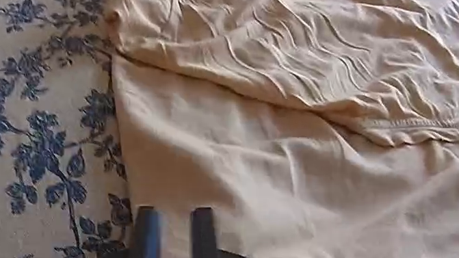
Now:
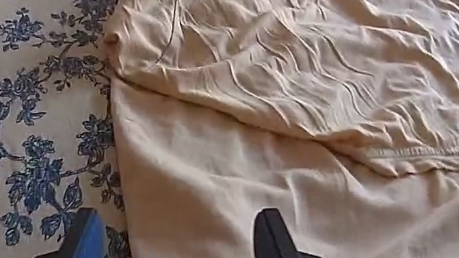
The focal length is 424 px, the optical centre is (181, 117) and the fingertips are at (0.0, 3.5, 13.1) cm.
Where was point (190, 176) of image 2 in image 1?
[189, 144]
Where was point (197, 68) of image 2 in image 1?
[195, 43]
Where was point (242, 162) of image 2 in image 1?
[240, 131]
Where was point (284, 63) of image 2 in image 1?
[280, 39]
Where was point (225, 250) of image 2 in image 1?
[223, 211]
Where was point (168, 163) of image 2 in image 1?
[168, 133]
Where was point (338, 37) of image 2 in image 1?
[334, 14]
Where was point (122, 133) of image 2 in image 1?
[123, 107]
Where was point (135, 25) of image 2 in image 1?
[134, 4]
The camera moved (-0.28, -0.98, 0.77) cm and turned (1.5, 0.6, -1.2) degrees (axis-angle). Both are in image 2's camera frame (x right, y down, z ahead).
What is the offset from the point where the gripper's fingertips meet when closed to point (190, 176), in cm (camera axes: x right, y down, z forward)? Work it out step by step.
In image 1: (189, 144)
Lens distortion: small
Without the rotation = (189, 144) rotated by (-1.5, -0.6, 1.2) degrees = (184, 155)
Disparity in y = 155 - 176 = -21 px
Pixels from centre = 155 - 117 = 38 px
Depth = (focal length · move down - pixels from centre · move ahead) / disparity = (424 · (-0.98) - 38 · 0.77) / (-21) = (-415.52 - 29.26) / (-21) = -444.78 / (-21) = 21.2 cm
Right of the camera = (x - centre x) · depth / focal length = (190 - 181) · 21.2 / 424 = 0.4 cm
Down from the camera = (y - centre y) · depth / focal length = (176 - 117) · 21.2 / 424 = 2.9 cm
Offset = (right, down, depth) - fingertips = (0.4, 2.9, 21.2) - (0.0, 3.5, 13.1) = (0.4, -0.6, 8.1) cm
Between the fingers? no
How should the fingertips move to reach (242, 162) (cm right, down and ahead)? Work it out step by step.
In image 1: (240, 131)
Lens distortion: small
Without the rotation = (240, 131) rotated by (-1.5, -0.6, 1.2) degrees = (235, 143)
Disparity in y = 143 - 162 = -19 px
Pixels from centre = 143 - 117 = 26 px
Depth = (focal length · move down - pixels from centre · move ahead) / disparity = (424 · (-0.98) - 26 · 0.77) / (-19) = (-415.52 - 20.02) / (-19) = -435.54 / (-19) = 22.9 cm
Right of the camera = (x - centre x) · depth / focal length = (242 - 181) · 22.9 / 424 = 3.3 cm
Down from the camera = (y - centre y) · depth / focal length = (162 - 117) · 22.9 / 424 = 2.4 cm
Offset = (right, down, depth) - fingertips = (3.3, 2.4, 22.9) - (0.0, 3.5, 13.1) = (3.3, -1.1, 9.8) cm
Between the fingers? no
